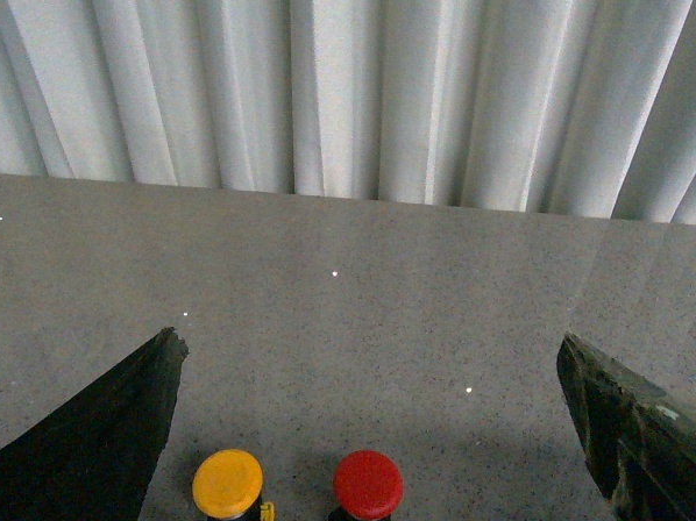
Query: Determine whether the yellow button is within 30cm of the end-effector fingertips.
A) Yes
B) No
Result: A
